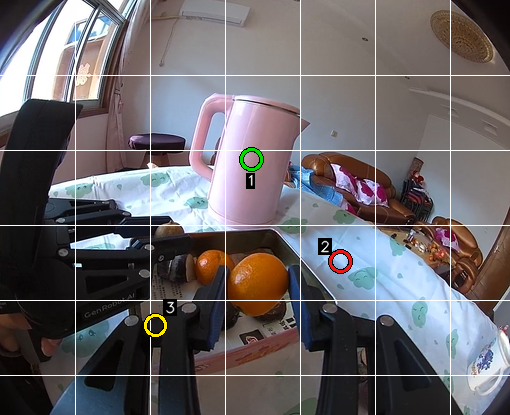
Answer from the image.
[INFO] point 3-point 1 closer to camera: point 3
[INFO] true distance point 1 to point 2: 24 centimeters
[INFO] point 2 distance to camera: 33 centimeters
